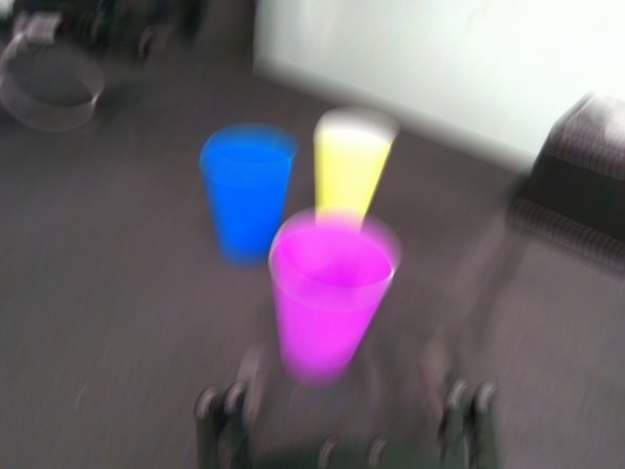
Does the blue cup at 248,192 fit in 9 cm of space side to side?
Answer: yes
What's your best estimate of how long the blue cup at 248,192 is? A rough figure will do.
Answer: From one end to the other, the blue cup at 248,192 is roughly 9 cm.
